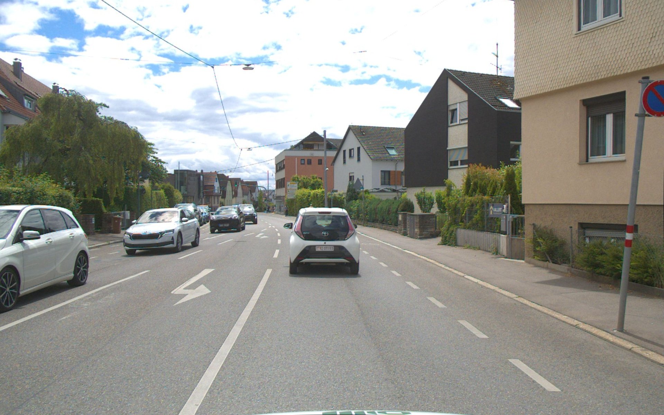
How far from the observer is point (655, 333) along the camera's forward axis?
667 centimetres

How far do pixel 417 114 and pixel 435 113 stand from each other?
2.25 m

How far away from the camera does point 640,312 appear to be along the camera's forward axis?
7.78 m

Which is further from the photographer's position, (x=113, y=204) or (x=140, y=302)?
(x=113, y=204)

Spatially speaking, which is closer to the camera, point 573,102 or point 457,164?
point 573,102

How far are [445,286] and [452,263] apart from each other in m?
3.94

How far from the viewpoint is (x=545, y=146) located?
13559 mm

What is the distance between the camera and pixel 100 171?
32462mm

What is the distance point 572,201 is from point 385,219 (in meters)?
22.2

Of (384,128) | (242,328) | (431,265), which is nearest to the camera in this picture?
(242,328)

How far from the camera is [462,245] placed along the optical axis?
19.8 metres

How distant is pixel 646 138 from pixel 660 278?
10.7 feet

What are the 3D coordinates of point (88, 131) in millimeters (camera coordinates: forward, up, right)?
(28581, 3545, -12773)

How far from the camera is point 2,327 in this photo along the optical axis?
7147 millimetres

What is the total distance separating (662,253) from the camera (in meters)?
8.94

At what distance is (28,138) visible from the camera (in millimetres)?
26809

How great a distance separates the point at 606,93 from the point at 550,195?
259 centimetres

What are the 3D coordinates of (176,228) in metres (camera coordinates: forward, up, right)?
(18.91, -0.78, -5.44)

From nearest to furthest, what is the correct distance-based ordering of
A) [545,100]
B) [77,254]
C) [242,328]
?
1. [242,328]
2. [77,254]
3. [545,100]

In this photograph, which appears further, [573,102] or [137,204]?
[137,204]

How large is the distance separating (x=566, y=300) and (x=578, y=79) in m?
5.63

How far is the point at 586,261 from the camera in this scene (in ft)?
35.3

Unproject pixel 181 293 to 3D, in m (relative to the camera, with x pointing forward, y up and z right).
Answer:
(9.70, -1.47, -2.70)
